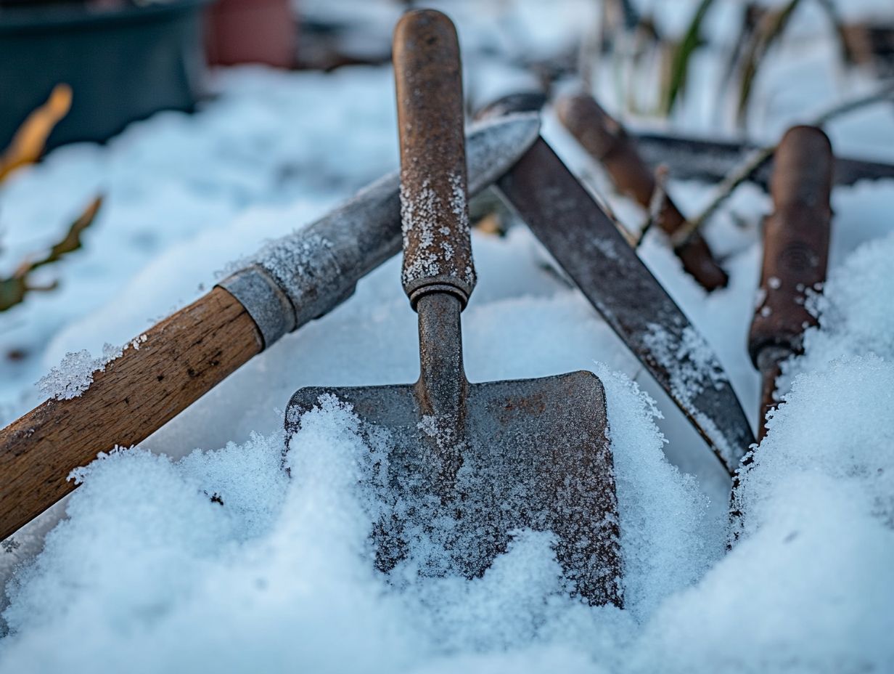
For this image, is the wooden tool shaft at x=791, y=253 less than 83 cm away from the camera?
yes
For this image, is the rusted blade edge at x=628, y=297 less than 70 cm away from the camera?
yes
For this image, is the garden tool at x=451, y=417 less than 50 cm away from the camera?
yes
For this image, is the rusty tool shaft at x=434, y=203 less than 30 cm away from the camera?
no
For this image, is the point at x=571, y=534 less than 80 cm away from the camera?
yes
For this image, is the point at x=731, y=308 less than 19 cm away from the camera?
no
